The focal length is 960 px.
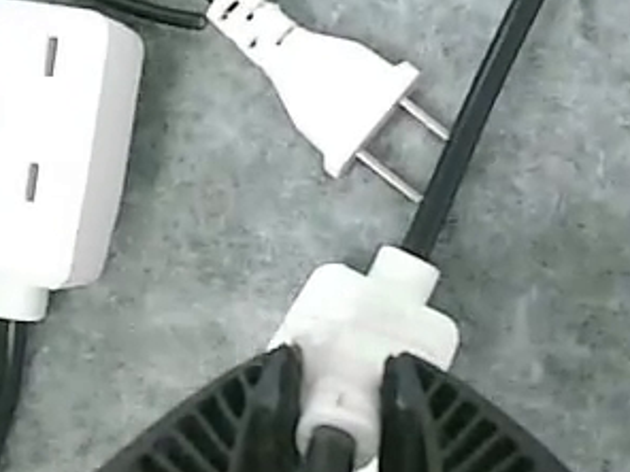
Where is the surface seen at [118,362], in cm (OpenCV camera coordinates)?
(-3.7, 2.4, 18.8)

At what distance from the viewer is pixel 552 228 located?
18.0 cm

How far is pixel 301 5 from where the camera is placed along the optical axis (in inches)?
7.56

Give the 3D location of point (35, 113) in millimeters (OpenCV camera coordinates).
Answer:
(-49, -21, 172)

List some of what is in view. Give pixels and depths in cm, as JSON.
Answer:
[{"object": "loose two-prong plug", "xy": [341, 103], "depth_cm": 18.0}, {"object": "white plug", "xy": [337, 411], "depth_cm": 12.6}]

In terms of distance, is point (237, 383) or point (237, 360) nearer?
point (237, 383)

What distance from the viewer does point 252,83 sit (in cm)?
19.1

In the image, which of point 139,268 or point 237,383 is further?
point 139,268

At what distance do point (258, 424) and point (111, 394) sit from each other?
0.078 metres

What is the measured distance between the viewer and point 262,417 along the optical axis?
0.117 m

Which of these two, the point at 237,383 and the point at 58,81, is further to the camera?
the point at 58,81

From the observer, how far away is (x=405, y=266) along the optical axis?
6.36 inches

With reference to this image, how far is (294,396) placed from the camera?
0.128m

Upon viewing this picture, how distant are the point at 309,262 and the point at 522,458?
0.277 ft

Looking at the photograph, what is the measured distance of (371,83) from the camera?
0.588ft

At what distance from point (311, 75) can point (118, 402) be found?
72 millimetres

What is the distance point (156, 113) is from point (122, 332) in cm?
4.3

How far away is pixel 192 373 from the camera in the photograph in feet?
0.609
